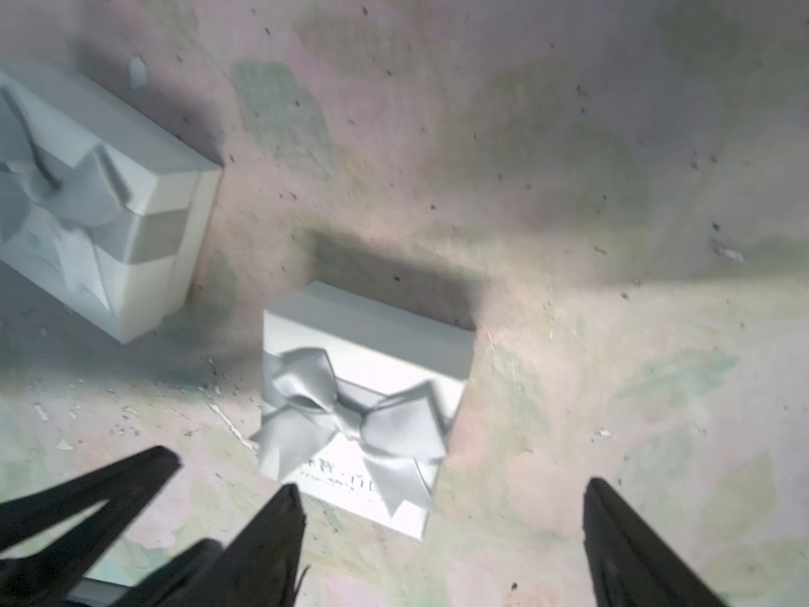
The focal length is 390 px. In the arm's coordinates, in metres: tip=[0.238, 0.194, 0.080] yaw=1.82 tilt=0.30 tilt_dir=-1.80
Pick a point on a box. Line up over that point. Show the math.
Box: at (85, 132)
Where the gripper would land: (463, 412)
Offset right in the image ≈ -0.132 m
Offset up in the image ≈ 0.079 m
Image right, in the arm's axes = (cos(yaw), sin(yaw)) = (cos(1.82), sin(1.82)) = (-0.247, 0.969)
Image up, in the arm's axes = (-sin(yaw), cos(yaw)) = (-0.969, -0.247)
Move = offset right * image right + offset up * image up = -0.132 * (-0.247, 0.969) + 0.079 * (-0.969, -0.247) = (-0.044, -0.147) m
Target = tip + move = (0.238, 0.194) + (-0.044, -0.147) = (0.194, 0.047) m
Distance to move = sqrt((-0.044)^2 + (-0.147)^2) = 0.153 m
Already lined up (within 0.02 m)? 0.153 >= 0.02, so no
